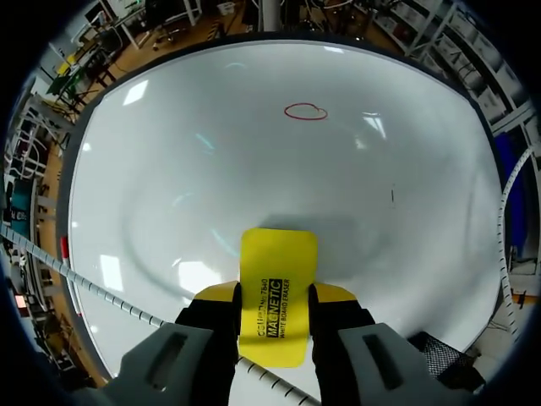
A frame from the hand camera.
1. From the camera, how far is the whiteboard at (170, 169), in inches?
5.7 inches
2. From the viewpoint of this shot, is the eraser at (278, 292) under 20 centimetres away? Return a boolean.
true
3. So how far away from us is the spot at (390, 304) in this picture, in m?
0.124 metres
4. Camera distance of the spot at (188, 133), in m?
0.149 metres
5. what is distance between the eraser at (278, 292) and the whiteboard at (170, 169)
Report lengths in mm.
140 millimetres
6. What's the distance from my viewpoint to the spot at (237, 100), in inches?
6.1 inches
